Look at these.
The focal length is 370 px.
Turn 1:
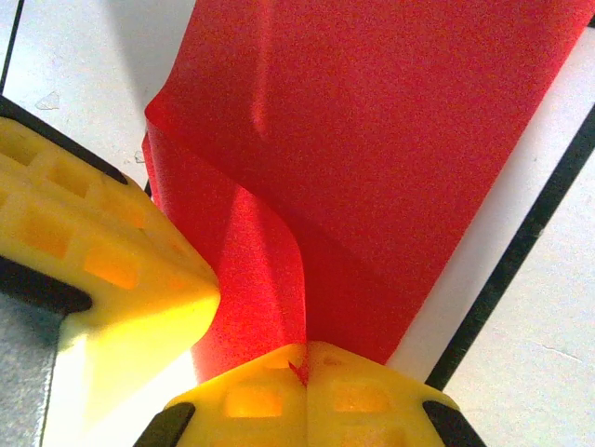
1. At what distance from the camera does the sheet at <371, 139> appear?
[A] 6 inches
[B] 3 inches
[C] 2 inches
B
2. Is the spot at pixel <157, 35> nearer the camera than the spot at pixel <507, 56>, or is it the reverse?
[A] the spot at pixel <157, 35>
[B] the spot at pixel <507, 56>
B
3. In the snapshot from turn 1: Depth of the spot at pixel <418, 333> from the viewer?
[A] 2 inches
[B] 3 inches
B
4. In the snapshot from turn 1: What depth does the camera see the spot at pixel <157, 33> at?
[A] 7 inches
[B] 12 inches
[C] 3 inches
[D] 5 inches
D
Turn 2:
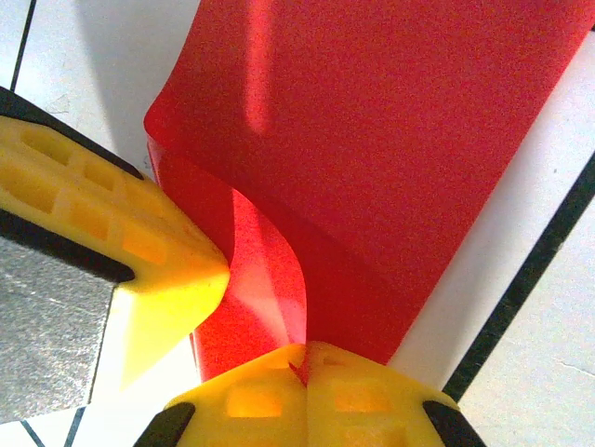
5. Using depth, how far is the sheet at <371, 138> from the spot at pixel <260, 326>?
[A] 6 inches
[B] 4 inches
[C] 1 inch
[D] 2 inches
D
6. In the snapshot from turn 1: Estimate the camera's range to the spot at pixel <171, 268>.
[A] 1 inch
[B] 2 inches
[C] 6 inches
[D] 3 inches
D
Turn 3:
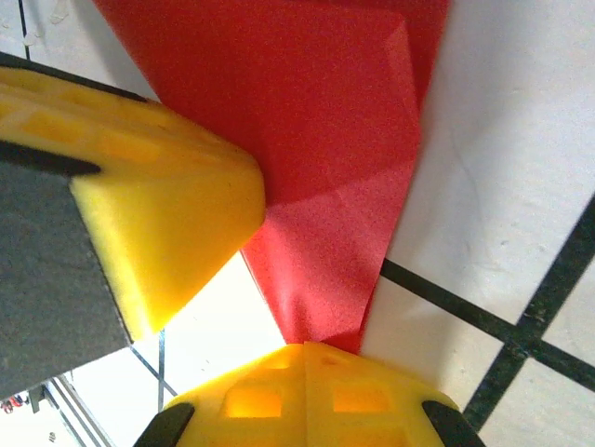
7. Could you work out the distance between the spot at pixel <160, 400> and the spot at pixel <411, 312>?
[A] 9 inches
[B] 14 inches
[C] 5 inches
C
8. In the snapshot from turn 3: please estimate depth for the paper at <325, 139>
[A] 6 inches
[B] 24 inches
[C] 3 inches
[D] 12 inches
C
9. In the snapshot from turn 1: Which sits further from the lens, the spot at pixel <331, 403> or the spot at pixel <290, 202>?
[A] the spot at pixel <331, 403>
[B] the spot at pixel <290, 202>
B
